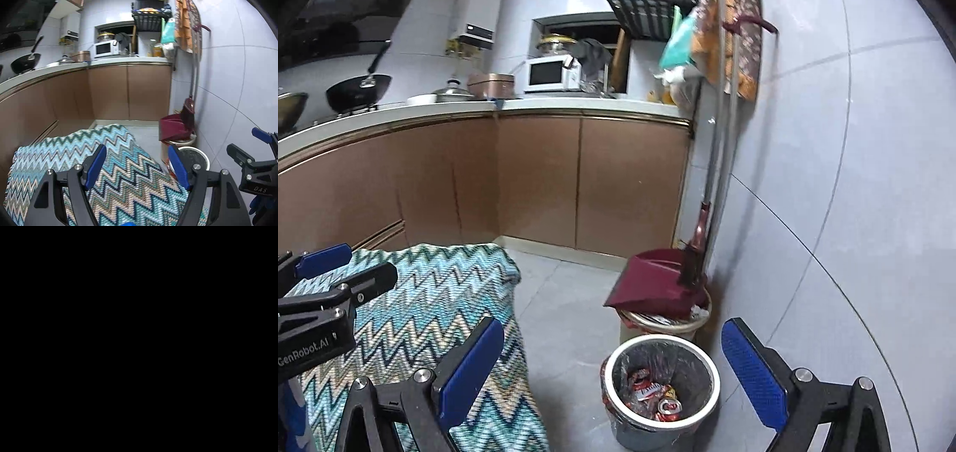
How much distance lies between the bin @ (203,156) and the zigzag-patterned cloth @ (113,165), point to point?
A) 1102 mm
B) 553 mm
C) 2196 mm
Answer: B) 553 mm
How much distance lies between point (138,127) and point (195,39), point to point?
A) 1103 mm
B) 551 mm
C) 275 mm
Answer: A) 1103 mm
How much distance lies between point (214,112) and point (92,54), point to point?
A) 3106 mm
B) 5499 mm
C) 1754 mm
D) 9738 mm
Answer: C) 1754 mm
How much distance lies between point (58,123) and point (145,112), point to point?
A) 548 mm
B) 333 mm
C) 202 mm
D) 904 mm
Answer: D) 904 mm
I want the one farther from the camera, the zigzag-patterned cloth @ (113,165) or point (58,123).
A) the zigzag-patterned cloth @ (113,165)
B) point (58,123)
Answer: B) point (58,123)
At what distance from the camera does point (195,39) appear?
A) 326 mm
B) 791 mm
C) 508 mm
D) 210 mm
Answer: C) 508 mm
